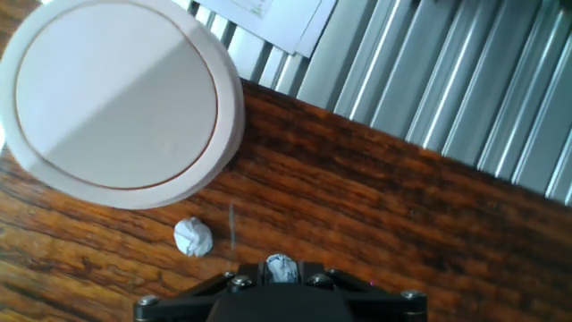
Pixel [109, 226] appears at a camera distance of 38.8 centimetres.
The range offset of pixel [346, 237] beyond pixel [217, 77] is 16.0 centimetres.
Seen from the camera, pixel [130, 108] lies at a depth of 23.4 centimetres.
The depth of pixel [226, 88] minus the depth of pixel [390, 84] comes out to -15.6 centimetres.
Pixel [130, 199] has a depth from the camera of 24.9 centimetres.
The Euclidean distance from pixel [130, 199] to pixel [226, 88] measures 9.1 centimetres.
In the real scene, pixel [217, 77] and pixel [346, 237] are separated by 22.7 centimetres, point to point.
